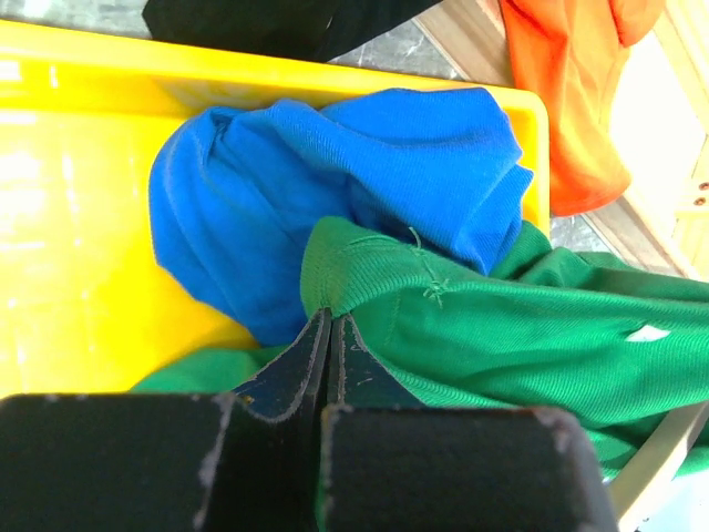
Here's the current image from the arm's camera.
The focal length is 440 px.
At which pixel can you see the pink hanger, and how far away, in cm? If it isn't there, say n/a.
n/a

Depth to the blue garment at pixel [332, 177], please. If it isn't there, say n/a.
20.8 centimetres.

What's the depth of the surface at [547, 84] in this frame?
27.4 centimetres.

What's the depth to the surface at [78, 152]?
19.7 centimetres.

